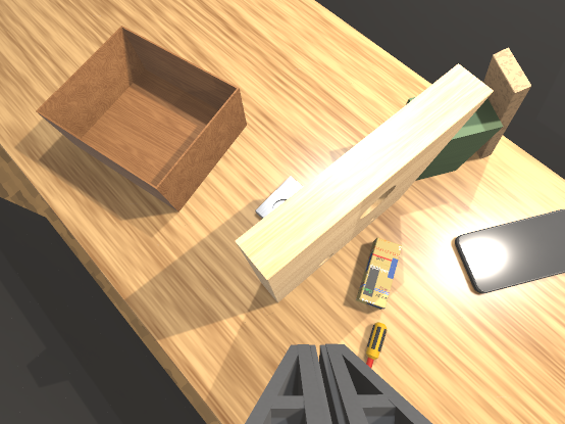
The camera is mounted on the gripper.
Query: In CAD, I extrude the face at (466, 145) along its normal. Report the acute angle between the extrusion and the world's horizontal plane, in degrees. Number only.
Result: 0
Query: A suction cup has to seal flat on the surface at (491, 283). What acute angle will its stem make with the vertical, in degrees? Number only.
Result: 0
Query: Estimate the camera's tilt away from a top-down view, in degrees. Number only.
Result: 21
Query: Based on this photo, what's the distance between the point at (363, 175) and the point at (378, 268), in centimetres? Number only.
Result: 18.1
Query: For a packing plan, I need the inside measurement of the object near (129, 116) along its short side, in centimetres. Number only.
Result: 15.3
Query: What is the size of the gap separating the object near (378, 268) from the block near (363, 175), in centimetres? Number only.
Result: 1.9
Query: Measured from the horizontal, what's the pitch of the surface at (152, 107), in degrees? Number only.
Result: 0
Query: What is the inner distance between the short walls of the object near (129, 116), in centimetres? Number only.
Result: 18.6
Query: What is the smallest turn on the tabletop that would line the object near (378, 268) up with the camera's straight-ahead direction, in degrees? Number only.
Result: 23
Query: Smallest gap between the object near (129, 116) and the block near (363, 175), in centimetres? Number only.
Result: 14.4
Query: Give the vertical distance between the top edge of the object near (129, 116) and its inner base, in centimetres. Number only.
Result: 6.8
